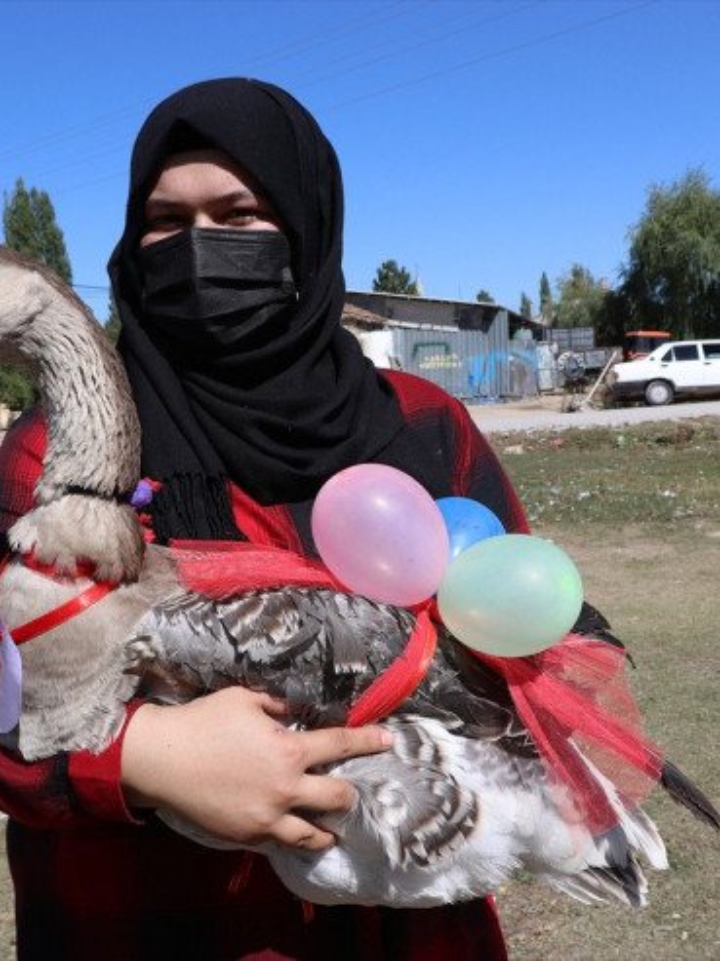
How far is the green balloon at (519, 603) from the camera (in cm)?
151.4
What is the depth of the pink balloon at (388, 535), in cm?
157.5
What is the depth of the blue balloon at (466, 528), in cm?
176.4
